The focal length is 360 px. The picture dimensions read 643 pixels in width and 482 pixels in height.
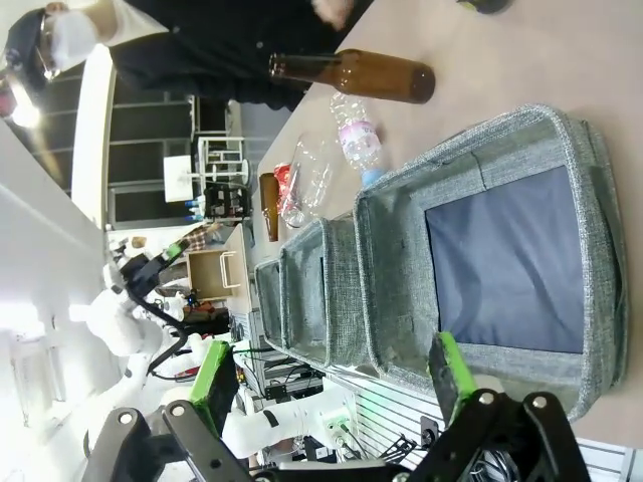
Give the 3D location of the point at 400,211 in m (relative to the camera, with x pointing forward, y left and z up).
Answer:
(0.449, -0.098, 0.047)

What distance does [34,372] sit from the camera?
2176 millimetres

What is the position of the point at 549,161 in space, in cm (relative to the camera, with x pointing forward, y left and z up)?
(26.2, -19.2, 7.5)

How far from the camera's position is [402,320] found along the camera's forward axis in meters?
0.449

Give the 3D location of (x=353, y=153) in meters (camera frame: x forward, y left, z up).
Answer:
(0.547, -0.047, 0.148)

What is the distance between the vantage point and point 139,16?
1.876 ft

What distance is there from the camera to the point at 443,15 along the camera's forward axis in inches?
13.98

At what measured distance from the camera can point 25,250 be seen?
7.936 feet

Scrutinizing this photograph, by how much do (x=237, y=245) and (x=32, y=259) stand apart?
79.67 inches

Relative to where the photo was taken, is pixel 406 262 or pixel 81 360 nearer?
pixel 406 262

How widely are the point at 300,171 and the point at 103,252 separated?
555.3 cm

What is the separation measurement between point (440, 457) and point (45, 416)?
3320 millimetres

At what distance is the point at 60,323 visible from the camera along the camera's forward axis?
2991 mm

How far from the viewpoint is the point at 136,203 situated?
5.586m

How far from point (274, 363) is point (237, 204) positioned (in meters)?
3.356

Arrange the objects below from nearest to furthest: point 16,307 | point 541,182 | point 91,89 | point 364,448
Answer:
point 541,182 < point 364,448 < point 16,307 < point 91,89

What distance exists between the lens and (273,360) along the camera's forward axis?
2.464 meters

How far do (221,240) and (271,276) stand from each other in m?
4.409

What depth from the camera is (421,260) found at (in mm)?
441

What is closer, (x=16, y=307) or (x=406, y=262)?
(x=406, y=262)

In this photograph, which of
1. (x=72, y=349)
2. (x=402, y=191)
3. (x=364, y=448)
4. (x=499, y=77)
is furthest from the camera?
(x=72, y=349)

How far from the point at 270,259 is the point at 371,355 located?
20.25 inches

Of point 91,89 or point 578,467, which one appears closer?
point 578,467
